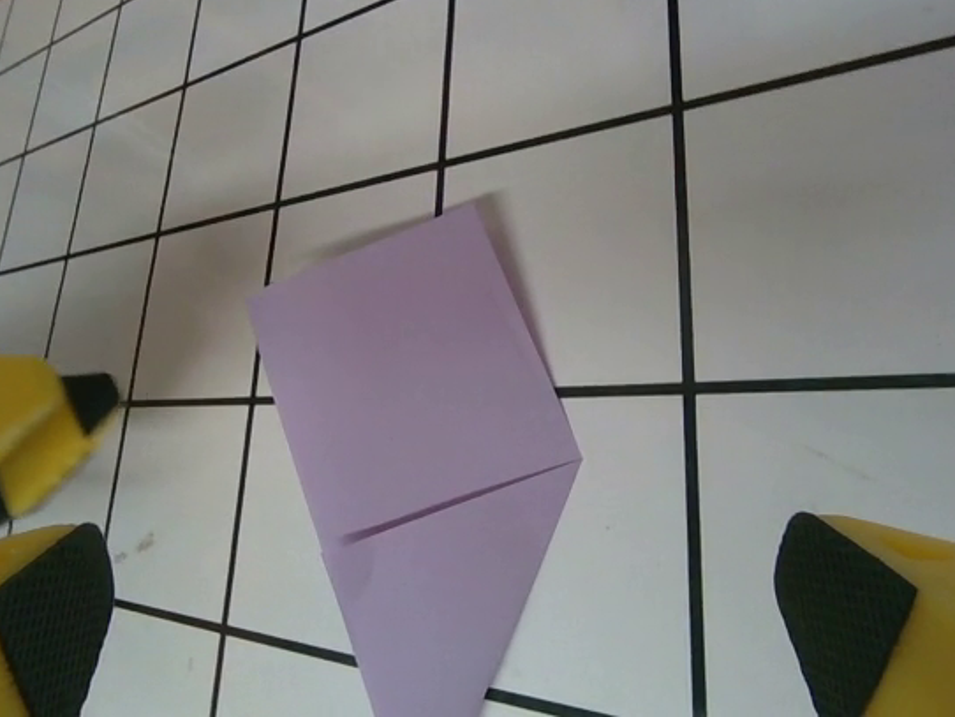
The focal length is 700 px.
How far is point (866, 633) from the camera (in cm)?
7.6
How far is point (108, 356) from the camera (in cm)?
40.6
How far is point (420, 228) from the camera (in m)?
0.297
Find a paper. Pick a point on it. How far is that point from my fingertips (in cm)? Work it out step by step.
Where the fingertips would meet: pixel (443, 558), depth ≈ 9.3 cm
Paper: pixel (434, 448), depth ≈ 26.6 cm
Forward = object depth - fingertip depth = 26.6 - 9.3 = 17.3 cm
Right of the fingertips ≈ 0.0 cm
Down from the fingertips ≈ 2.2 cm
Straight-line distance = sqrt(forward^2 + right^2 + down^2) = sqrt(17.3^2 + 0.0^2 + 2.2^2) = 17.4 cm
